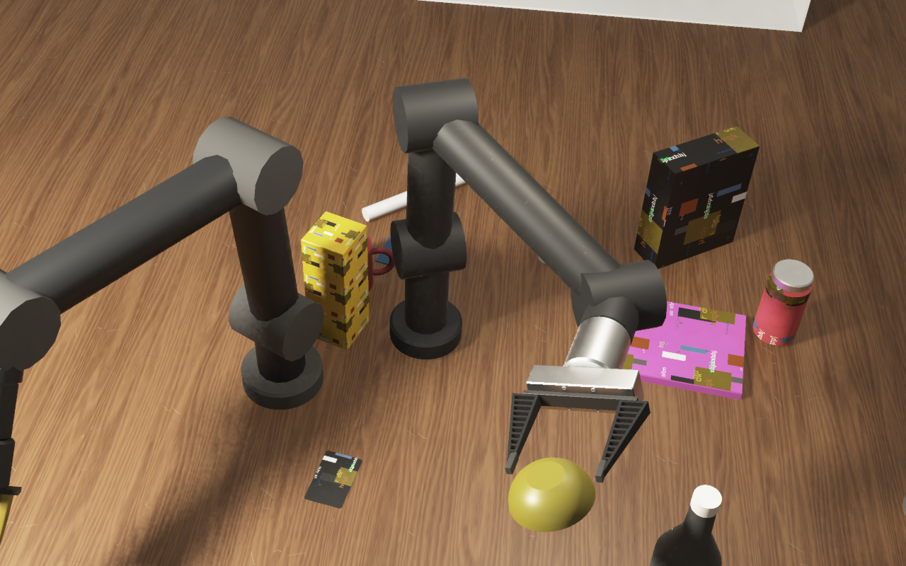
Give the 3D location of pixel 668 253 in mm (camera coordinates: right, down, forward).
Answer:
(358, -49, 1871)

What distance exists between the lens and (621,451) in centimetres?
118.9

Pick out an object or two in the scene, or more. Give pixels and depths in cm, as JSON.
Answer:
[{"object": "jar", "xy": [783, 302], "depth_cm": 169.9}, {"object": "card", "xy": [333, 479], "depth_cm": 155.7}]

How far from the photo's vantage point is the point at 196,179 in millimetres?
1318

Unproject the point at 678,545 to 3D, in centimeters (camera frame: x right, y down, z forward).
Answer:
(24.8, 28.8, 123.9)

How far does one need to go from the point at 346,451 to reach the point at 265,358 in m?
0.18

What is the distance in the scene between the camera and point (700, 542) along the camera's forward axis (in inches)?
48.25

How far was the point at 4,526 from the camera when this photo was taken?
1238mm

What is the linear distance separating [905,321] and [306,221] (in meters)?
1.00

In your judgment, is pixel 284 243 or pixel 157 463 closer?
pixel 284 243

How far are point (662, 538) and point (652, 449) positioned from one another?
1.137ft

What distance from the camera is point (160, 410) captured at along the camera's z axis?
1633 mm

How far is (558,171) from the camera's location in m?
2.07

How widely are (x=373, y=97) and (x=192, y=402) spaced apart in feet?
2.67

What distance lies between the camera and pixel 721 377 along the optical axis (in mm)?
1699

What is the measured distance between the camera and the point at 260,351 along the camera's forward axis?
1601 mm

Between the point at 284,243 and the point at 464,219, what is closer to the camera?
the point at 284,243

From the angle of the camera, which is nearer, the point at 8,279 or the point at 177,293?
the point at 8,279
